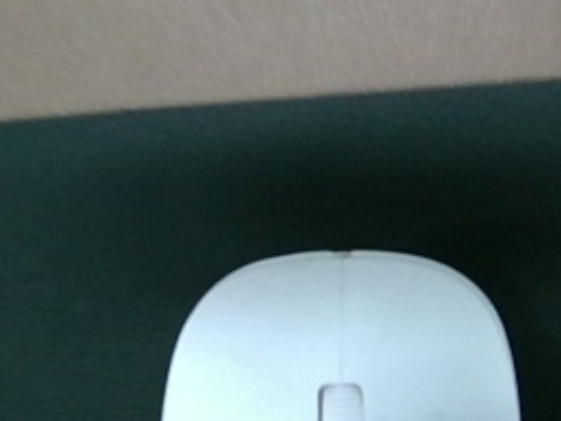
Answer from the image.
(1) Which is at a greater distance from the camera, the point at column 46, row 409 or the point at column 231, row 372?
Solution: point at column 46, row 409
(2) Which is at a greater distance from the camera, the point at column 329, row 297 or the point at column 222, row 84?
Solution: point at column 222, row 84
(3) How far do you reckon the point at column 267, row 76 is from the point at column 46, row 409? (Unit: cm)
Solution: 8.2
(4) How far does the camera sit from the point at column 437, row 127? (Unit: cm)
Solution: 15.7
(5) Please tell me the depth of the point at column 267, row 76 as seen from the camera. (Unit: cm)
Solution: 16.0
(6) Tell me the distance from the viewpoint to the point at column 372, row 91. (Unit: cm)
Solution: 15.8
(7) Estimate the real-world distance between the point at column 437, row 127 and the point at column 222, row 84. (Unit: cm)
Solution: 4.1
